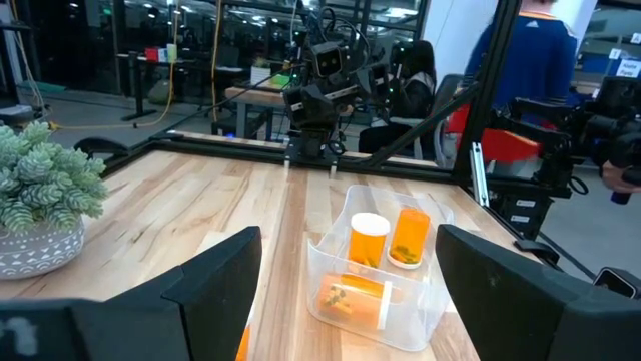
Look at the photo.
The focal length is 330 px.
Which edge of the bottle at (404,252), left or right as the camera sees it, should a person grab to hold it at the end farthest from the gripper?
right
To crop the bottle at (404,252) out of the photo while keeping the plant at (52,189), which edge should you trim from: top or bottom?
bottom
Suppose the robot wants the plant dead centre in its view. Should it rotate the camera left or right?
left
Zoomed in at the top of this image and scrolling down, which of the bottle at (404,252) or the plant comes into view first?
the plant
To move the white cap at (371,225) onto the spot of the plant by the shortest path, which way does it go in the image, right or left?
left
